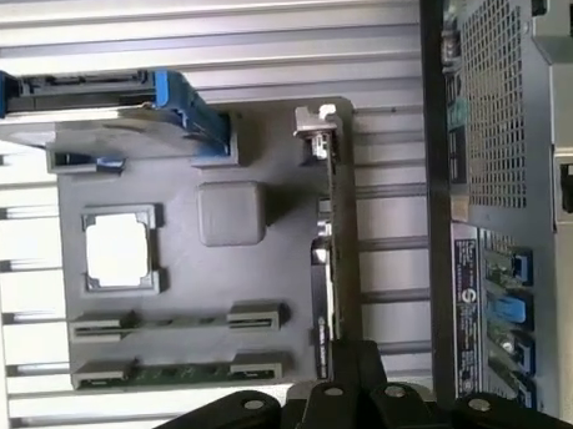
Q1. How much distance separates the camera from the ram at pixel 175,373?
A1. 14.3 inches

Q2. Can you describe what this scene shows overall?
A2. A dark grey tray holding computer parts sits on a ribbed metallic-looking surface, with slots holding a square chip, circuit boards and other pieces. An open computer chassis with a perforated metal panel stands on the right. Black gripper parts reach in from the bottom edge.

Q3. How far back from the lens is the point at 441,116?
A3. 13.3 inches

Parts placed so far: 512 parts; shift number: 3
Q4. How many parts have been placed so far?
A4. 512 parts

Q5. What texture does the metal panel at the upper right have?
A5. It is covered in a mesh of many small holes.

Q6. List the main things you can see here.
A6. Grey tray, square chip, circuit boards, blue-framed part, computer chassis, black gripper

